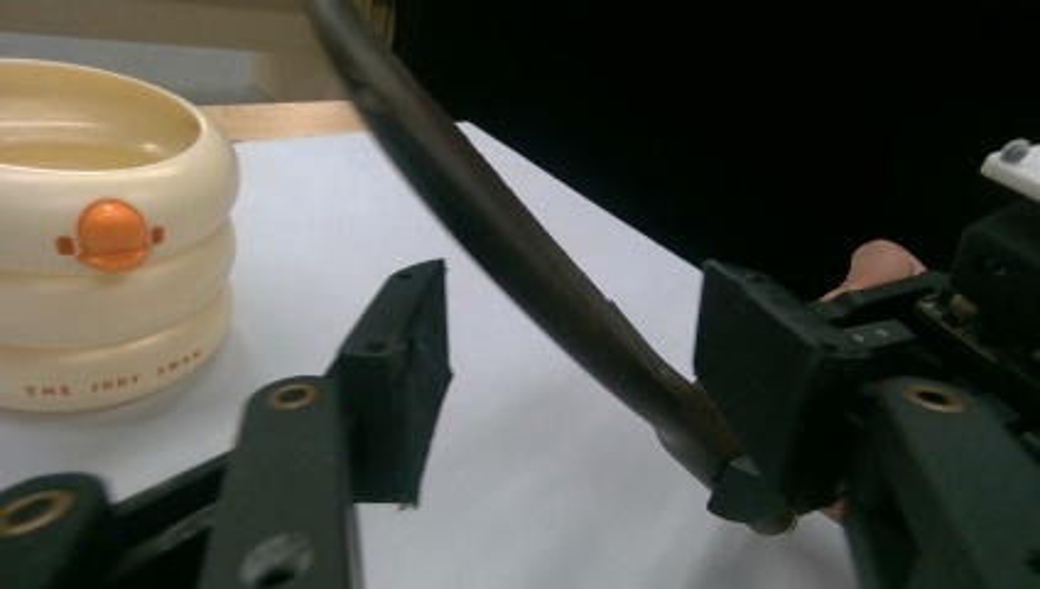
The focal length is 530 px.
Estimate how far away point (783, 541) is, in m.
0.264
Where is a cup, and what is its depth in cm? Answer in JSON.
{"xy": [109, 246], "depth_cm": 15.7}
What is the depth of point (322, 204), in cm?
36.4
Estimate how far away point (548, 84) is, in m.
1.256
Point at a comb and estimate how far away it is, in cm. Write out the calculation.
Position in the image: (516, 246)
Opposite edges: (481, 268), (536, 219)
Span in pixels = √((536 - 481)² + (268 - 219)²) = 74 px
Actual span ≈ 1.2 cm
Distance = focal length · actual span / span in pixels = 530 · 1.2 / 74 = 8.6 cm
